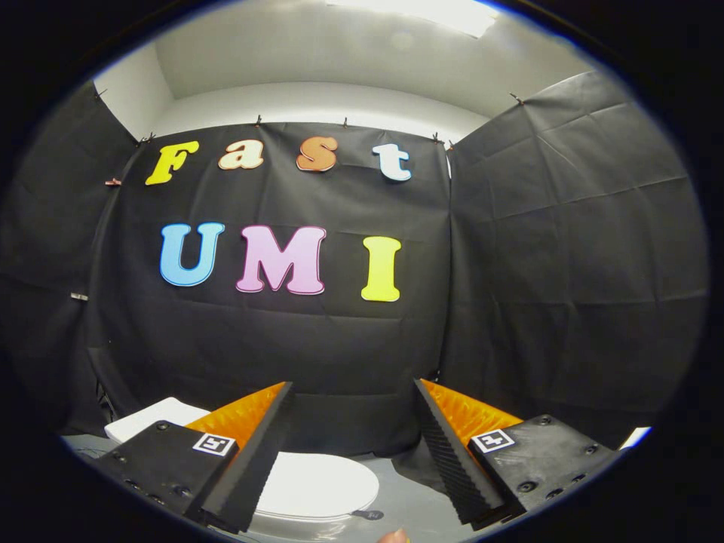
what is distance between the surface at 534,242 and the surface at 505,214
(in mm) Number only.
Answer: 203
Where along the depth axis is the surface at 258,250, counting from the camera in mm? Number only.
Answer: 942
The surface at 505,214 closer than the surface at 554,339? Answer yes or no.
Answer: No
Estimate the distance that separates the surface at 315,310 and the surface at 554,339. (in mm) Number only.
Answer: 907
